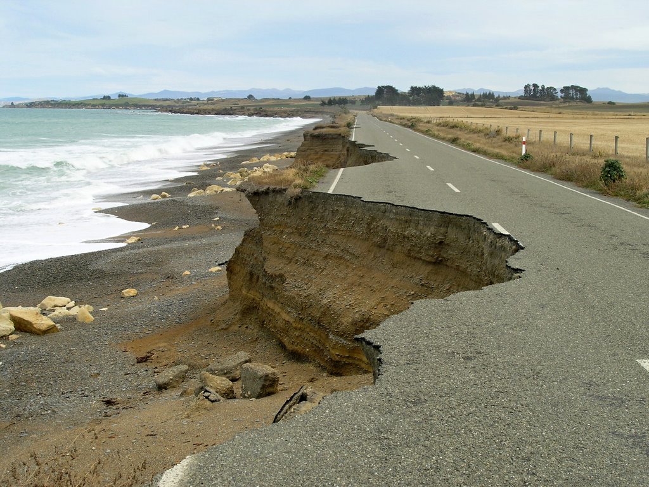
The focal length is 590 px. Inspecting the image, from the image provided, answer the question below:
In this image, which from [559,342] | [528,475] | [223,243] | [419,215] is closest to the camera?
[528,475]

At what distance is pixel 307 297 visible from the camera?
36.2 feet

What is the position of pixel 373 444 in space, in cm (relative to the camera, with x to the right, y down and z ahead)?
(31, 127, 375)

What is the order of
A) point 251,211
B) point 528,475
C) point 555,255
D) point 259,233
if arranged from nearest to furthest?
point 528,475, point 555,255, point 259,233, point 251,211

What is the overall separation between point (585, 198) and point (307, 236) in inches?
270

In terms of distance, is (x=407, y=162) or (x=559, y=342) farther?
(x=407, y=162)

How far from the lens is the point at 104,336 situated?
40.7ft

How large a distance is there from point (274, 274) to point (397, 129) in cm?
4033

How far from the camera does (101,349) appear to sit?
11.8 metres

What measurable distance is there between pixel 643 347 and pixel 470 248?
4.45 m

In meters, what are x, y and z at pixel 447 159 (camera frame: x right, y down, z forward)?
(4.88, -3.34, 23.66)

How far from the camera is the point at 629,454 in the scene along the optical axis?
11.8 feet

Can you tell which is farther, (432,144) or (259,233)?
(432,144)

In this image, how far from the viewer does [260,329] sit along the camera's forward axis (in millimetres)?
12266

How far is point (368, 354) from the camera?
5.48 m

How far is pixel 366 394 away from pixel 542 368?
4.85ft

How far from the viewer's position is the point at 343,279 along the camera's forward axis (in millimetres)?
10789

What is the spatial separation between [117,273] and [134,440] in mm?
11349

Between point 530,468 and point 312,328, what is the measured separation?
722 centimetres

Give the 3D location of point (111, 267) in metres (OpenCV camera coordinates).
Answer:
(-6.34, 0.71, 17.69)

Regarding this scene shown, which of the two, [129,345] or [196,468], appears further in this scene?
[129,345]

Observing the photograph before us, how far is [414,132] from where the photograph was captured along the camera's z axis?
154 feet

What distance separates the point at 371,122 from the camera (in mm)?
65438
